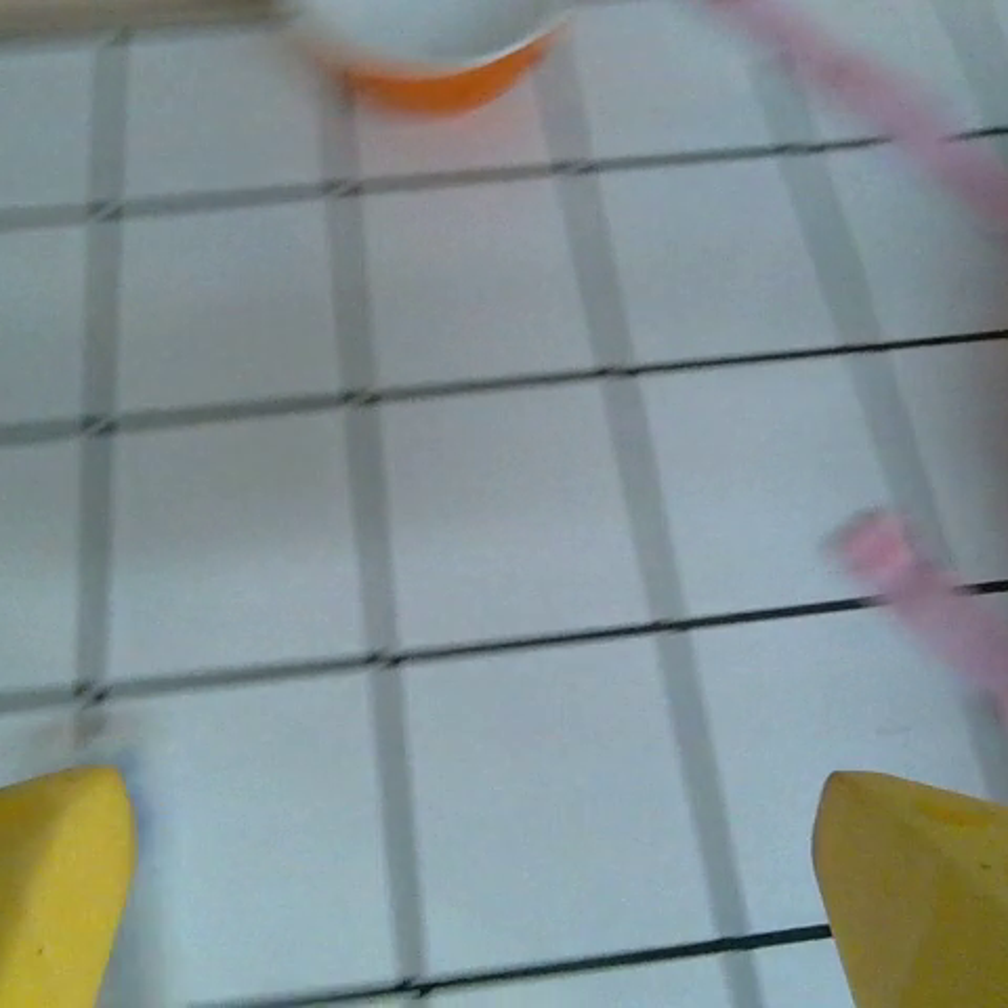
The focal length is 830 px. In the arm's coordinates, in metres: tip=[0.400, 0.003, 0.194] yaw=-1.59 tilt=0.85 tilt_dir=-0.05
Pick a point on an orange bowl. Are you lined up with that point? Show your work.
Orange bowl: at (431, 40)
Spot straight below the gripper: (451, 832)
Error right in the image ≈ -0.009 m
Error up in the image ≈ 0.310 m
Image right, in the arm's axes = (cos(yaw), sin(yaw)) = (cos(-1.59), sin(-1.59)) = (-0.019, -1.000)
Image up, in the arm's axes = (-sin(yaw), cos(yaw)) = (1.000, -0.019)
Move = error right × image right + error up × image up = -0.009 × (-0.019, -1.000) + 0.310 × (1.000, -0.019) = (0.310, 0.003) m
Target = tip + move = (0.400, 0.003) + (0.310, 0.003) = (0.710, 0.006) m
Length of the move = √(0.310² + 0.003²) = 0.310 m
Lined up (within 0.02 m)? 0.310 ≥ 0.02, so no
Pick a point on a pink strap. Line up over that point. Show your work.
Pink strap: at (967, 610)
Spot straight below the gripper: (451, 832)
Error right in the image ≈ 0.181 m
Error up in the image ≈ 0.072 m
Image right, in the arm's axes = (cos(yaw), sin(yaw)) = (cos(-1.59), sin(-1.59)) = (-0.019, -1.000)
Image up, in the arm's axes = (-sin(yaw), cos(yaw)) = (1.000, -0.019)
Move = error right × image right + error up × image up = 0.181 × (-0.019, -1.000) + 0.072 × (1.000, -0.019) = (0.069, -0.182) m
Target = tip + move = (0.400, 0.003) + (0.069, -0.182) = (0.469, -0.179) m
Length of the move = √(0.069² + (-0.182)²) = 0.195 m
Lined up already (within 0.02 m)? 0.195 ≥ 0.02, so no
